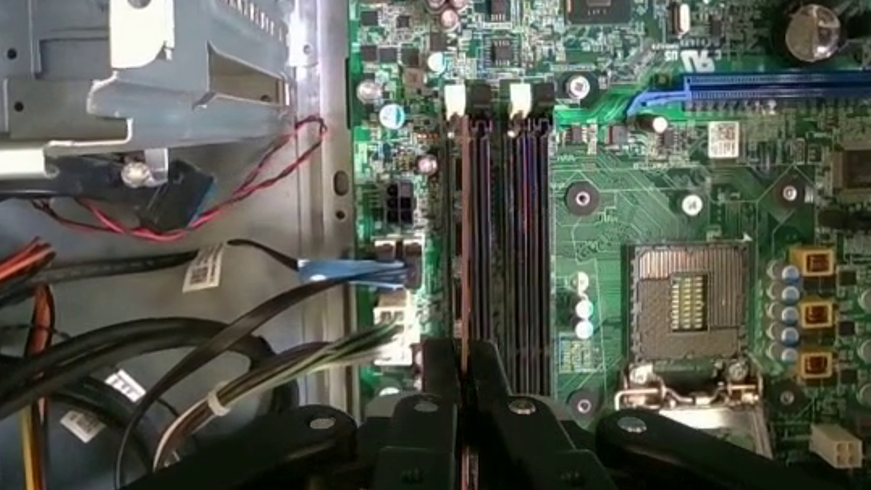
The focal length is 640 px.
the slot bank longest dimension = 3.4 inches
the slot bank camera depth = 8.7 inches
the slot bank width (real) = 1.1 inches
line length the slot bank at (x=498, y=223) to the open processor socket at (x=689, y=304) = 3.0 inches
